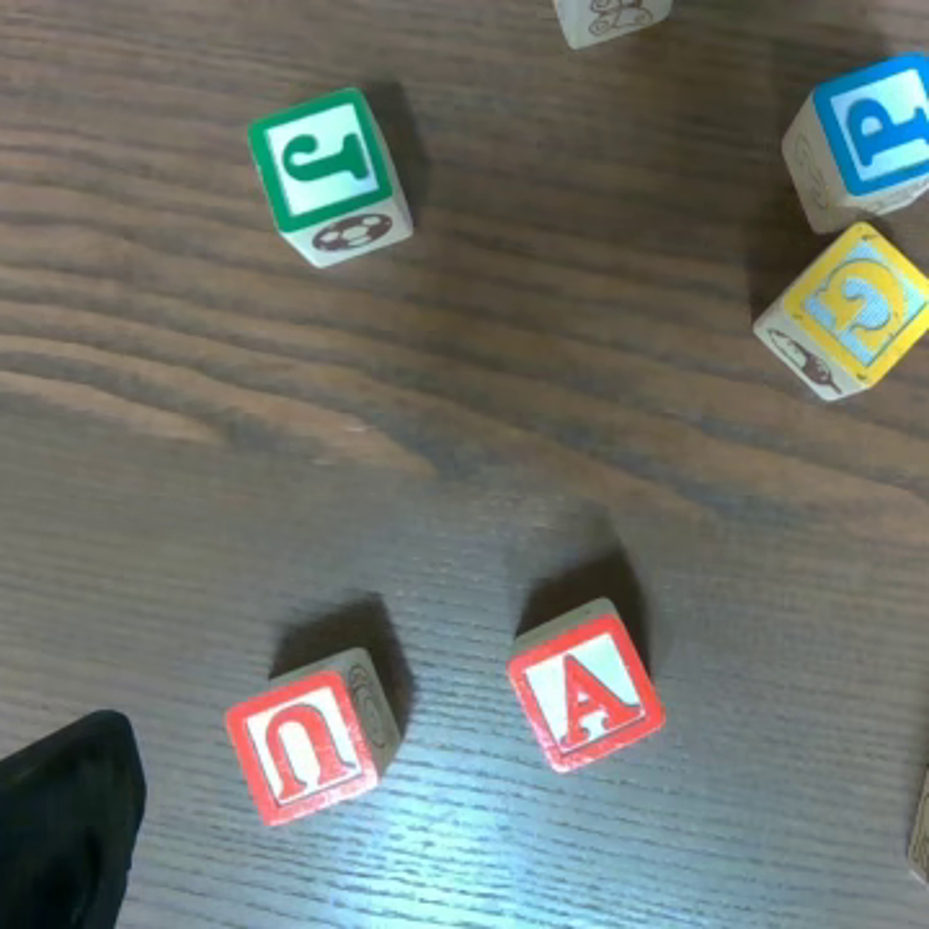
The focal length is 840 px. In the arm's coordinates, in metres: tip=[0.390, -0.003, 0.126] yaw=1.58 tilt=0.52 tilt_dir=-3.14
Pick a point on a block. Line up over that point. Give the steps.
Block: at (339, 205)
Spot straight below the gripper: (538, 632)
Gap right in the picture ≈ -0.049 m
Gap up in the picture ≈ 0.103 m
Picture right, in the arm's axes = (cos(yaw), sin(yaw)) = (cos(1.58), sin(1.58)) = (-0.009, 1.000)
Picture up, in the arm's axes = (-sin(yaw), cos(yaw)) = (-1.000, -0.009)
Move = gap right × picture right + gap up × picture up = -0.049 × (-0.009, 1.000) + 0.103 × (-1.000, -0.009) = (-0.103, -0.050) m
Target = tip + move = (0.390, -0.003) + (-0.103, -0.050) = (0.287, -0.053) m
Length of the move = √((-0.103)² + (-0.050)²) = 0.114 m
Lined up already (within 0.02 m)? 0.114 ≥ 0.02, so no
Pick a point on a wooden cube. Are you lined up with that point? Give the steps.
Wooden cube: at (316, 731)
Spot straight below the gripper: (538, 632)
Gap right in the picture ≈ -0.053 m
Gap up in the picture ≈ -0.023 m
Picture right, in the arm's axes = (cos(yaw), sin(yaw)) = (cos(1.58), sin(1.58)) = (-0.009, 1.000)
Picture up, in the arm's axes = (-sin(yaw), cos(yaw)) = (-1.000, -0.009)
Move = gap right × picture right + gap up × picture up = -0.053 × (-0.009, 1.000) + (-0.023) × (-1.000, -0.009) = (0.023, -0.053) m
Target = tip + move = (0.390, -0.003) + (0.023, -0.053) = (0.413, -0.056) m
Length of the move = √(0.023² + (-0.053)²) = 0.058 m
Lined up (within 0.02 m)? 0.058 ≥ 0.02, so no
